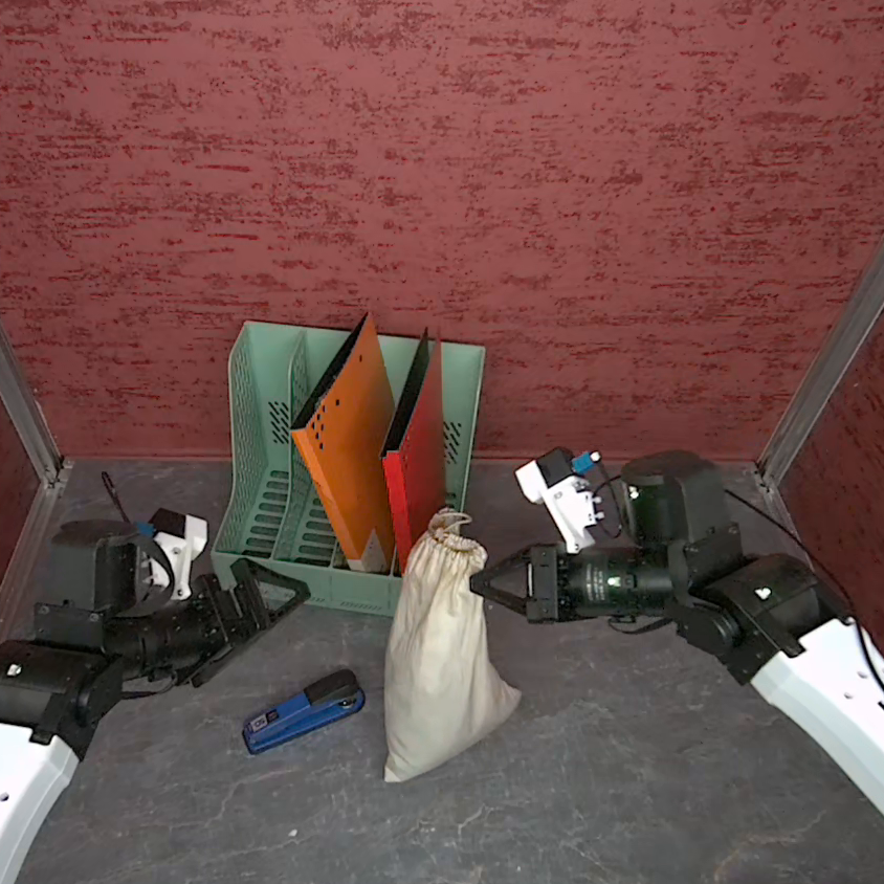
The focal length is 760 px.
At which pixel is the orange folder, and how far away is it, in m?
(348, 426), 0.933 m
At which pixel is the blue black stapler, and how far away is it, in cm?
(336, 695), 94.8 cm
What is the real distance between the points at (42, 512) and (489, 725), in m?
0.818
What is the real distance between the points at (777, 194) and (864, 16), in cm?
18.7
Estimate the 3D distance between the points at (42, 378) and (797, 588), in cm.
105.4
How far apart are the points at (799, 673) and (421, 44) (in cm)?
71.1
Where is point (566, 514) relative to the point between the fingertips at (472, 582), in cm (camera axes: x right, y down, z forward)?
7.1, -6.1, -5.8
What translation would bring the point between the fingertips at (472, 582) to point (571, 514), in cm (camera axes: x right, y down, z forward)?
7.6, -6.1, -5.5
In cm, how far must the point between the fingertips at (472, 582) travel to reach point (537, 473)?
11.7
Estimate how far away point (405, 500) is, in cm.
87.0
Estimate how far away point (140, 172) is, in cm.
90.2
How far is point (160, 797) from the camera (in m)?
0.887
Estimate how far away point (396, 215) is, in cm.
93.8
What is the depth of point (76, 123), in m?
0.862
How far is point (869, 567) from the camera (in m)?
1.037
